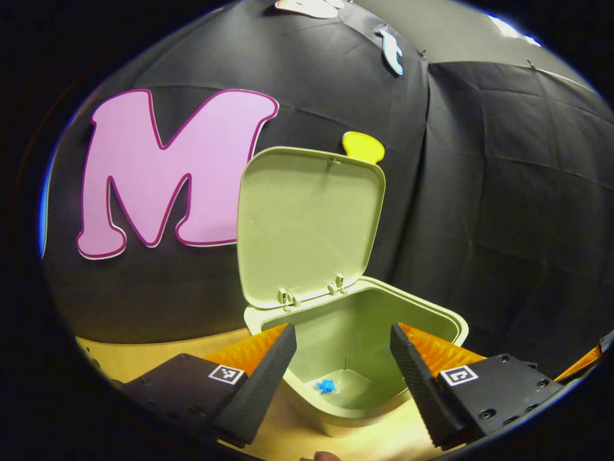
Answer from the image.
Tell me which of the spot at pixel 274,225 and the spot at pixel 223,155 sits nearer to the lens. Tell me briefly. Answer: That's the spot at pixel 274,225.
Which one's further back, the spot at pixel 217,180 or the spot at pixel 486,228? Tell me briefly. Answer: The spot at pixel 486,228 is further away.
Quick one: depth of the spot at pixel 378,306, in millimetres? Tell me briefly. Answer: Roughly 274 millimeters.
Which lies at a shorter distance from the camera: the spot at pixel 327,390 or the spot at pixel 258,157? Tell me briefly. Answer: The spot at pixel 258,157 is in front.
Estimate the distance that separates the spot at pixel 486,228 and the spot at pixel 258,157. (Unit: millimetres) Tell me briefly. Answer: Estimated: 684 millimeters.
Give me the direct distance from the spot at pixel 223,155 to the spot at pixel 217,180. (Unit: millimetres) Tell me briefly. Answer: Looks like 46 millimeters.
